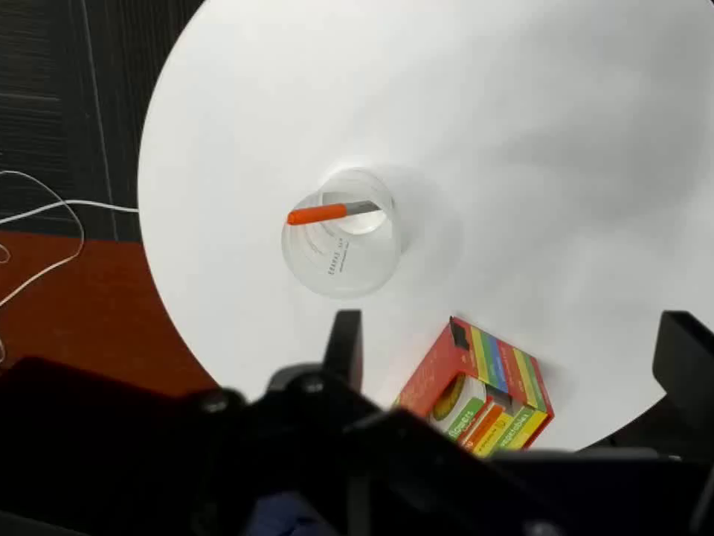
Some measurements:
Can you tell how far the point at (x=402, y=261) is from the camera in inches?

21.4 inches

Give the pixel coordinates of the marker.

(x=317, y=216)

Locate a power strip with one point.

I can't answer that: there isn't a power strip in the photo.

